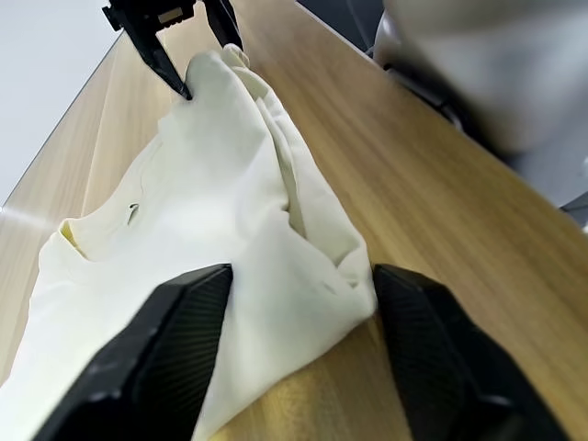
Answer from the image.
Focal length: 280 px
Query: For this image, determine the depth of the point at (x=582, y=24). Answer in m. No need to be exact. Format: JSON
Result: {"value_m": 0.08}
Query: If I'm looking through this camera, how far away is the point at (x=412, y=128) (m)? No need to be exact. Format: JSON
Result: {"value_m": 0.11}
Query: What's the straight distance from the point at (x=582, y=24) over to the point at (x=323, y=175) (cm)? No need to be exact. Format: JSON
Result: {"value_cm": 9}
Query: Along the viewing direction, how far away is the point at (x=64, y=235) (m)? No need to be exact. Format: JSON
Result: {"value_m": 0.23}
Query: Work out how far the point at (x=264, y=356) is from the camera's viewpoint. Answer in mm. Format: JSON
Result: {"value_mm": 99}
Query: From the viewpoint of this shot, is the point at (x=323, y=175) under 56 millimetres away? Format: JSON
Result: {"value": false}
